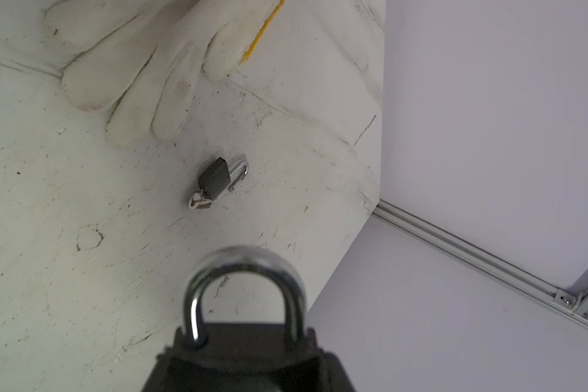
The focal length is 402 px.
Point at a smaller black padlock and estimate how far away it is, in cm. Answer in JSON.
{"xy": [218, 177], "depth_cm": 36.6}
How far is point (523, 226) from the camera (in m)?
0.680
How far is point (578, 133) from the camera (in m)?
0.506
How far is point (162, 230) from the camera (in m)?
0.348
